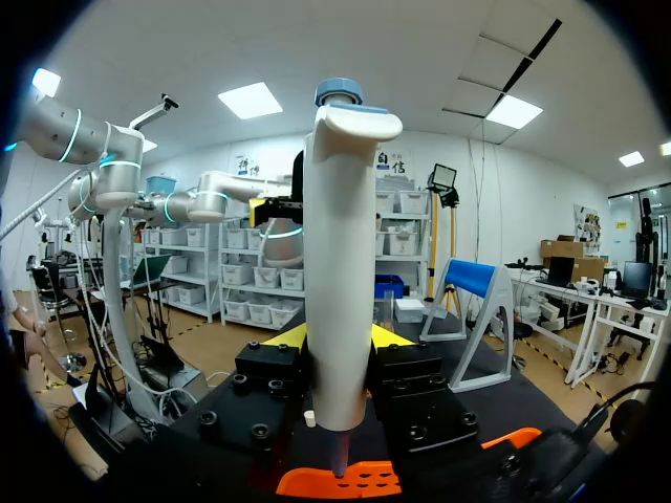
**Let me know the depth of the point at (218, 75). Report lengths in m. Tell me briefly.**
Somewhere near 1.42 m.

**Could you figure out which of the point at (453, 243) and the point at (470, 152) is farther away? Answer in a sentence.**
The point at (470, 152) is farther.

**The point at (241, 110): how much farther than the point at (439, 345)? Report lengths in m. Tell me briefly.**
Estimated 1.52 m.

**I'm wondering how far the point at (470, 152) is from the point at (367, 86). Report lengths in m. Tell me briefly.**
Best guess: 1.74 m.

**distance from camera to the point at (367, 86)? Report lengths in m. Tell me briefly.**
1.80 m.

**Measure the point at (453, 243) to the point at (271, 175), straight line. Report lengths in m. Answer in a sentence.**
My estimate is 2.48 m.

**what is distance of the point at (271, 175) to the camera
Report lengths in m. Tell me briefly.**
Roughly 2.86 m from the viewpoint.

